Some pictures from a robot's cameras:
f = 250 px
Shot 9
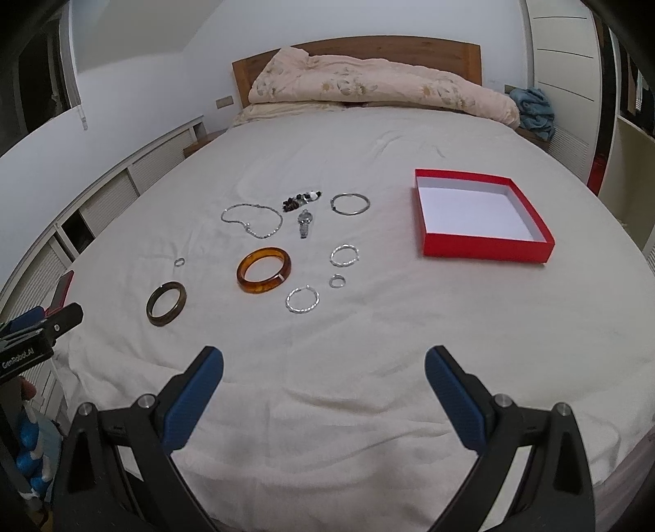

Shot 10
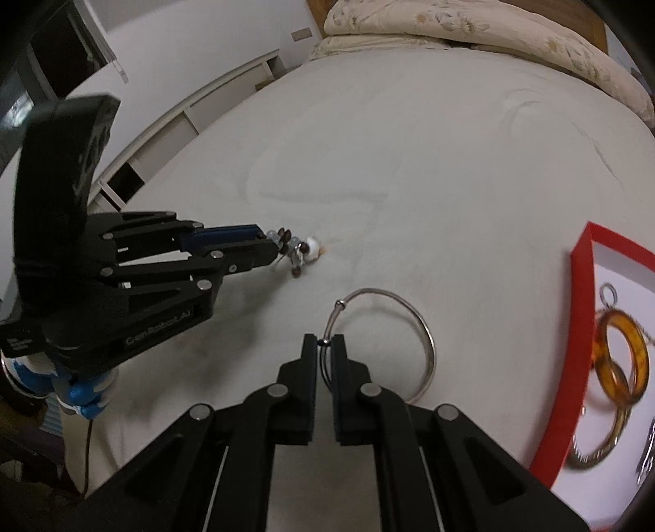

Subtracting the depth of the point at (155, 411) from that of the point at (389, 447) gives -123 mm.
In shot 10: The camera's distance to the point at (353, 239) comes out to 207 mm.
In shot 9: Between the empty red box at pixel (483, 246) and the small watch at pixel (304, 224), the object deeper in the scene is the small watch.
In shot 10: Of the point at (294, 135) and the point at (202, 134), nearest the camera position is the point at (294, 135).
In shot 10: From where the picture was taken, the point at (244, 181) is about 334 mm away.
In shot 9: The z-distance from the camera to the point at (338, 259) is 330 mm.
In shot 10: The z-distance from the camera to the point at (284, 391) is 80 mm.
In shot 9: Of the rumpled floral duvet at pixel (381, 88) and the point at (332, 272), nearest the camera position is the point at (332, 272).
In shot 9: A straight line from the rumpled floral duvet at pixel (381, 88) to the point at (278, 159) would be 902 mm long.
